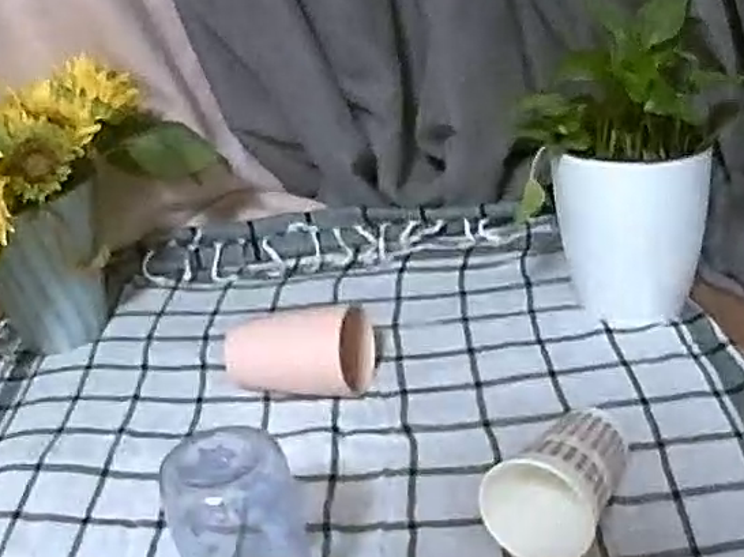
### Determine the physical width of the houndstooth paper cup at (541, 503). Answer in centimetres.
About 6.2 cm across.

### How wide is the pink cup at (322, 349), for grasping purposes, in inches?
Close to 2.6 in.

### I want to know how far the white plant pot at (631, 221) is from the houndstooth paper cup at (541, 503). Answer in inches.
roughly 11.1 in

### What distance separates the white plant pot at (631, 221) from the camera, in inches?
It's roughly 25.5 in from the lens.

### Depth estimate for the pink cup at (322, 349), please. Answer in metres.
It's roughly 0.635 m from the lens.

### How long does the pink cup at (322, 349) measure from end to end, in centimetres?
Estimated 12.1 cm.

